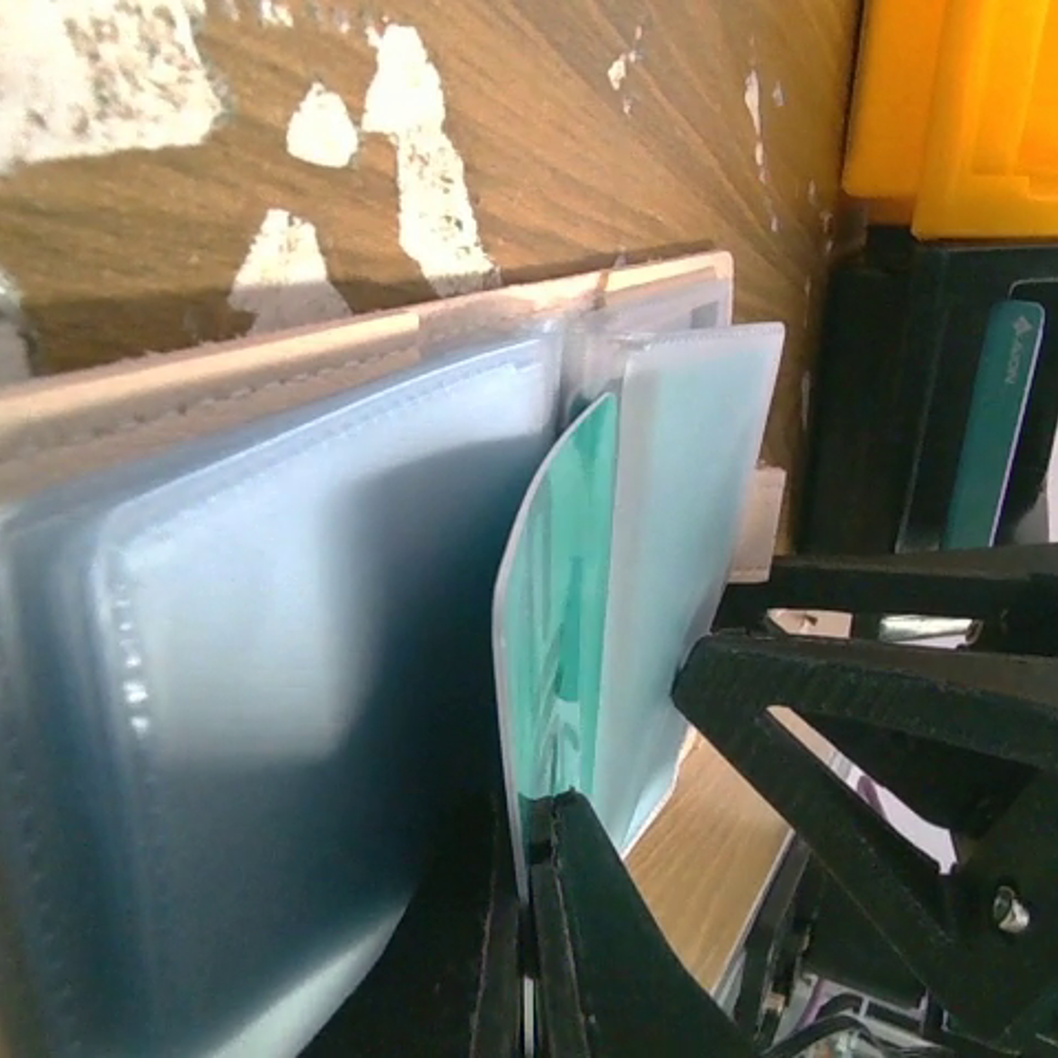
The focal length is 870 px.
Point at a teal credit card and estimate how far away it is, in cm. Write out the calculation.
Location: (1017, 320)
Opposite edges: (968, 420), (1020, 431)
Span in pixels = √((1020 - 968)² + (431 - 420)²) = 53 px
True span ≈ 1.4 cm
Depth = focal length × true span / span in pixels = 870 × 1.4 / 53 = 23.0 cm
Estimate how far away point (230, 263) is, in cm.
6.0
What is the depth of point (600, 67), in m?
0.105
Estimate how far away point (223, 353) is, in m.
0.061
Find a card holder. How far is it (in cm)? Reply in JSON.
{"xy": [208, 655], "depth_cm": 5.6}
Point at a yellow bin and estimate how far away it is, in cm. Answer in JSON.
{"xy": [992, 104], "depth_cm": 21.1}
